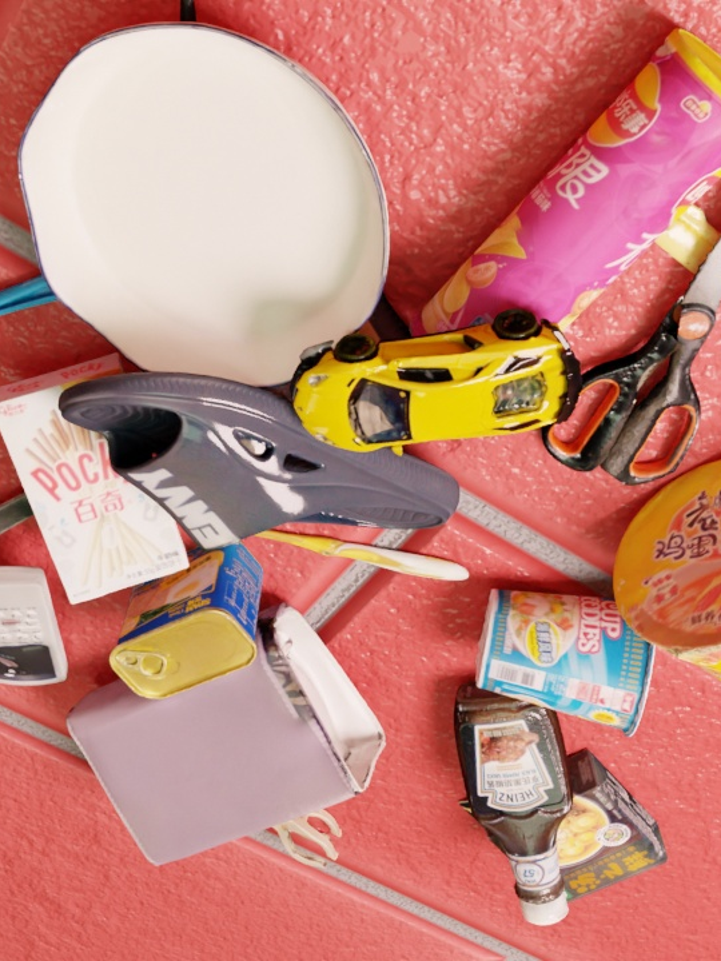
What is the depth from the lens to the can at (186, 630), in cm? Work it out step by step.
Edge pixels: (108, 658), (260, 594)
Real size parallel to the image plane ≈ 11.6 cm
Apparent size = sqrt((260 - 108)^2 + (658 - 594)^2) = 165 px
Focal length ≈ 1230 px
Distance = focal length * real size / apparent size = 1230 * 11.6 / 165 = 86.5 cm
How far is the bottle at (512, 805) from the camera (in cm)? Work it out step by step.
Edge pixels: (503, 695), (536, 924)
Real size parallel to the image plane ≈ 17.6 cm
Apparent size = sqrt((536 - 503)^2 + (924 - 695)^2) = 231 px
Distance = focal length * real size / apparent size = 1230 * 17.6 / 231 = 93.7 cm
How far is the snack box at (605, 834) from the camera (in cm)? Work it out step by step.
Edge pixels: (582, 749), (582, 896)
Real size parallel to the image plane ≈ 12.0 cm
Apparent size = 896 - 749 = 147 px
Distance = focal length * real size / apparent size = 1230 * 12.0 / 147 = 100.4 cm
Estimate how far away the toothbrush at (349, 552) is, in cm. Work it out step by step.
Edge pixels: (255, 534), (468, 574)
Real size parallel to the image plane ≈ 15.1 cm
Apparent size = sqrt((468 - 255)^2 + (574 - 534)^2) = 217 px
Distance = focal length * real size / apparent size = 1230 * 15.1 / 217 = 85.6 cm
